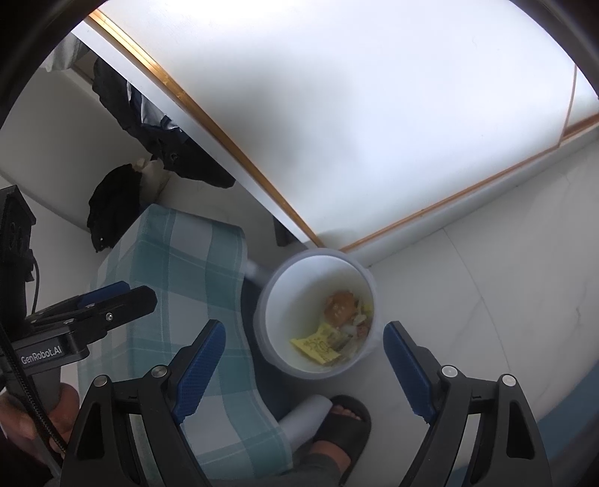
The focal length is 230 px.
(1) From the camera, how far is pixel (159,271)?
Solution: approx. 26.9 centimeters
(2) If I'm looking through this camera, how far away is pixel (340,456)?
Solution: approx. 32.2 centimeters
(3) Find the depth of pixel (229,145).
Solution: approx. 21.1 centimeters
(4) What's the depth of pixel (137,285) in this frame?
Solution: approx. 23.1 centimeters
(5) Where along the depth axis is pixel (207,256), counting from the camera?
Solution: approx. 37.0 centimeters
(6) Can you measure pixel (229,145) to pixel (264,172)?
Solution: approx. 5.7 centimeters
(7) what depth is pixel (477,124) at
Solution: approx. 24.2 centimeters
